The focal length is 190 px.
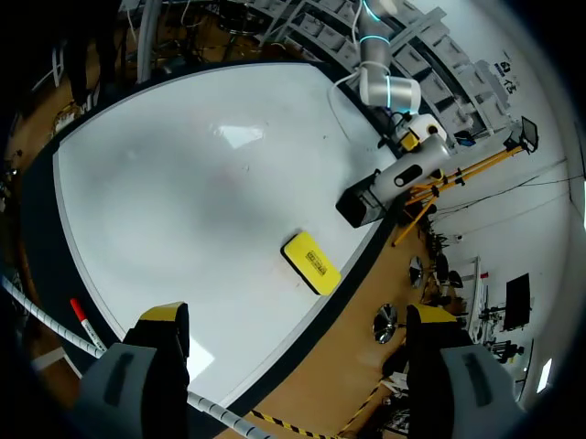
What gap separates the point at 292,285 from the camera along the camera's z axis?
0.304 metres

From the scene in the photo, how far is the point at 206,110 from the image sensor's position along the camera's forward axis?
0.310 metres

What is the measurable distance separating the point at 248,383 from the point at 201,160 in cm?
37.2

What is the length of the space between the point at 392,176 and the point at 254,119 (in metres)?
0.297

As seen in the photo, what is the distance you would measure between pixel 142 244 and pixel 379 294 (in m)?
1.692

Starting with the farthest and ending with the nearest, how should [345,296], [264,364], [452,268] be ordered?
1. [452,268]
2. [345,296]
3. [264,364]

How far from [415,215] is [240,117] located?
2.195 m

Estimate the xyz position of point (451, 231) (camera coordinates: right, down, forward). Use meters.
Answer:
(2.202, 0.115, 2.115)

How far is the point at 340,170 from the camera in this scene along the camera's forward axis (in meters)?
0.442

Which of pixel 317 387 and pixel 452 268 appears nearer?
pixel 317 387

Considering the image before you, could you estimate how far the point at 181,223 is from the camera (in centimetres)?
24.5

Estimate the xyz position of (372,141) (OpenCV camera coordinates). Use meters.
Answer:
(0.252, -0.280, 0.578)

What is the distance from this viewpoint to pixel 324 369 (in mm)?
1058

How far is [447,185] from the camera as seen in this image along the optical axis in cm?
137.6

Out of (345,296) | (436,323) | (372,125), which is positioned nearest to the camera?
(436,323)

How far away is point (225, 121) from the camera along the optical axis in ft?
1.070

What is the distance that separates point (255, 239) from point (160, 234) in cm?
14.7

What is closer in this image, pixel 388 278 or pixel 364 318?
pixel 364 318

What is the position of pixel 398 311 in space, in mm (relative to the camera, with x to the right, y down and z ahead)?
(992, 862, 1571)

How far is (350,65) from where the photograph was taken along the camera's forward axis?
1.433 m

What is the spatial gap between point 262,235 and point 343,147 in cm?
33.6

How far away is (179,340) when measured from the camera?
59 millimetres
